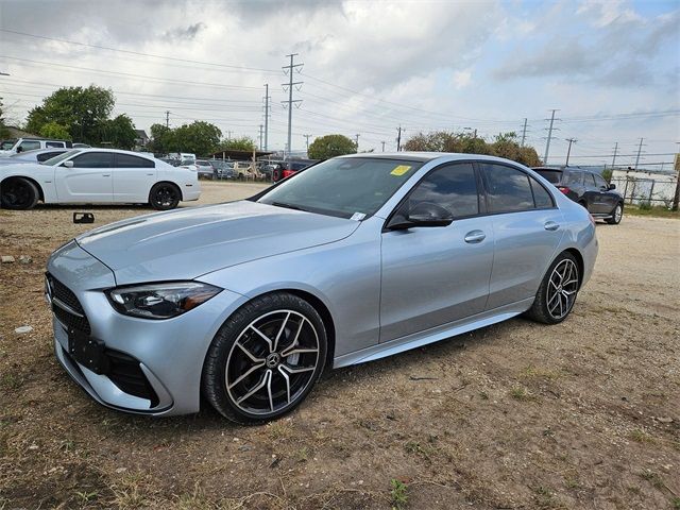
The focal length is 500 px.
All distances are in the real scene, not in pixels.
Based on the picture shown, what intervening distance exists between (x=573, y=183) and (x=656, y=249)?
3.96 metres

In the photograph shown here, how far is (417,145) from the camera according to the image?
164ft

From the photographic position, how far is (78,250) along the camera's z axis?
2.87 m

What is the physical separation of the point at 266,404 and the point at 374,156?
7.08 ft

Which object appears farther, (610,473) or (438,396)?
(438,396)

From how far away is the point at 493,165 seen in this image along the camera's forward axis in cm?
412

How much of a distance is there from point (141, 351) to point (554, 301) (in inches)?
142

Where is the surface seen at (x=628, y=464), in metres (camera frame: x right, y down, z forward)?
(1.44, 1.05, 2.52)

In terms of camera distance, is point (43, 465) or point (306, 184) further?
point (306, 184)

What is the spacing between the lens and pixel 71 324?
2.53m

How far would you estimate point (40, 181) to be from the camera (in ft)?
33.1

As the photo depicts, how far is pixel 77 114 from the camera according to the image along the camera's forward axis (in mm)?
70688

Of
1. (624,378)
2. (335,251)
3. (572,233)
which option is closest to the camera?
(335,251)

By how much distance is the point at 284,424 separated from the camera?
2.68m

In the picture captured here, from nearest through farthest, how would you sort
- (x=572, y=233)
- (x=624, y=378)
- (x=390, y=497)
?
(x=390, y=497)
(x=624, y=378)
(x=572, y=233)

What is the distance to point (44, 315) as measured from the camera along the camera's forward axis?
13.2ft

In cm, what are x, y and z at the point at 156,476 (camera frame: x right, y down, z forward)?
(-81, 98, 222)

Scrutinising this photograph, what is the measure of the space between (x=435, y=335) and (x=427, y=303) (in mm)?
312

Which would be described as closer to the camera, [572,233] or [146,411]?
[146,411]

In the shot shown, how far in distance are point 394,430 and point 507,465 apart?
1.91ft

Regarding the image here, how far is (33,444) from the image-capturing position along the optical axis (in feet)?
7.82

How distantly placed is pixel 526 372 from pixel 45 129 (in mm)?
71939

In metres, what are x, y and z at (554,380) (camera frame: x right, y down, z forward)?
(1.46, 0.86, 3.42)
